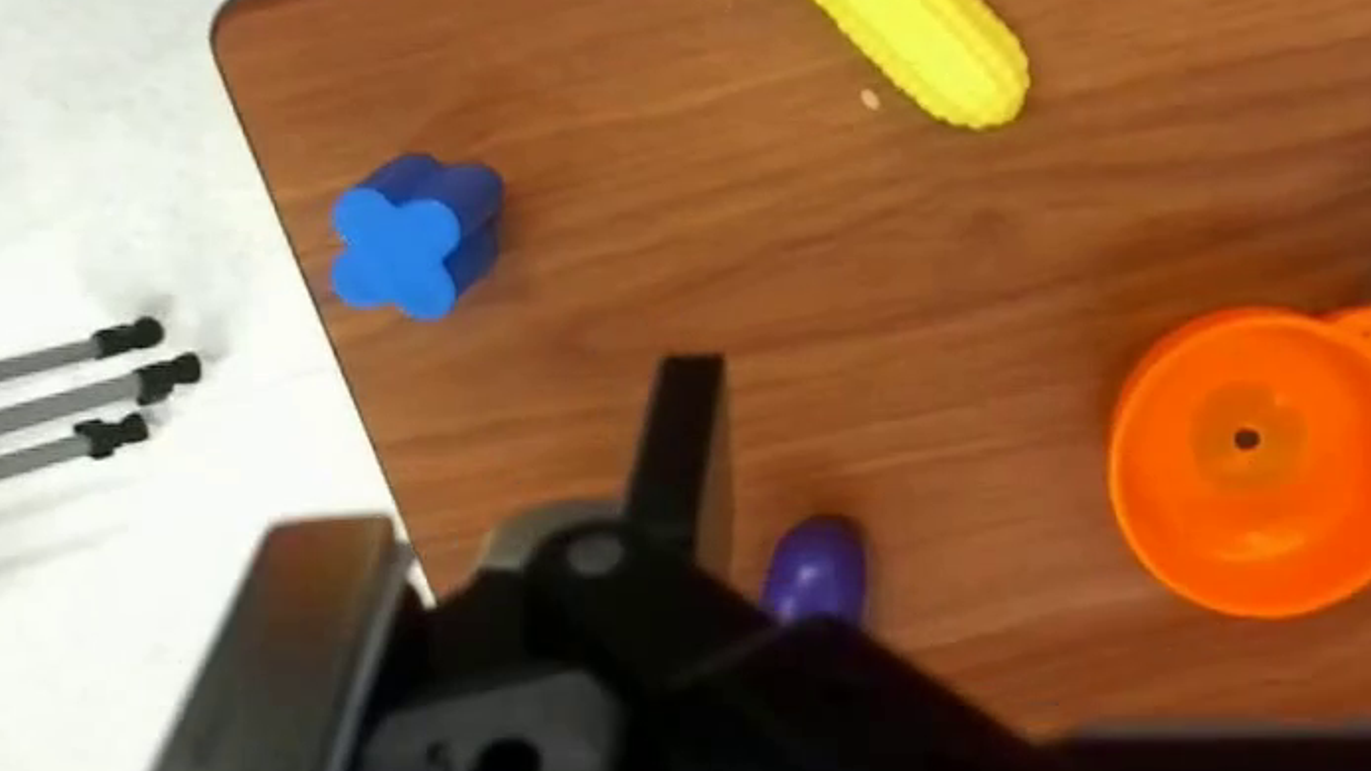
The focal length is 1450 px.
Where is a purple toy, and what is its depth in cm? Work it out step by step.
Location: (820, 556)
Edge pixels: (769, 568), (866, 570)
Size in pixels = √((866 − 769)² + (570 − 568)²) = 97 px
Actual size ≈ 3.0 cm
Distance from the camera = focal length × actual size ÷ size in pixels = 1450 × 3.0 ÷ 97 = 44.8 cm
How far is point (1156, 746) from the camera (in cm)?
9.6
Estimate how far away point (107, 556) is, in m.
1.468
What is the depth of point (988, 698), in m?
0.485
